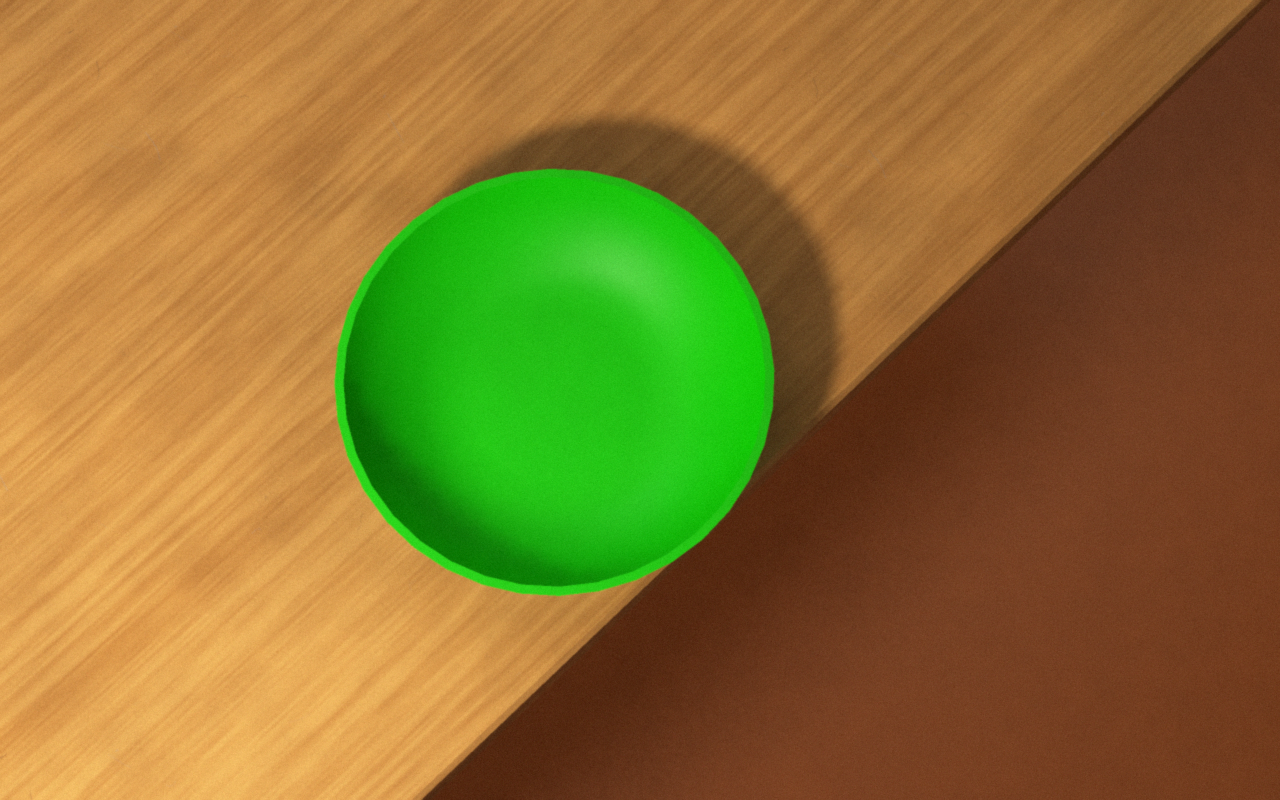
[request] Is the bowl at column 554, row 382 out past 2000 millimetres from the camera?
[reply] no
[request] What's the z-distance of the spot at column 1154, row 128 from the camera, in mm? Roughly is fine. Answer in a sentence.
[reply] I'd say 1600 millimetres.
[request] From the camera, how far is the spot at column 394, row 443, in mm? Roughly is fine. Tell me briefly.
[reply] Close to 670 millimetres.
[request] What is the depth value of the spot at column 721, row 530, in mm? Roughly is fine. Answer in a sentence.
[reply] I'd say 1521 millimetres.
[request] is the camera less than 1600 millimetres away from the spot at column 129, row 202
[reply] yes
[request] What distance is the spot at column 726, row 692 from the camera at, in mm? Roughly is fine. Tell me briefly.
[reply] 1493 millimetres or so.
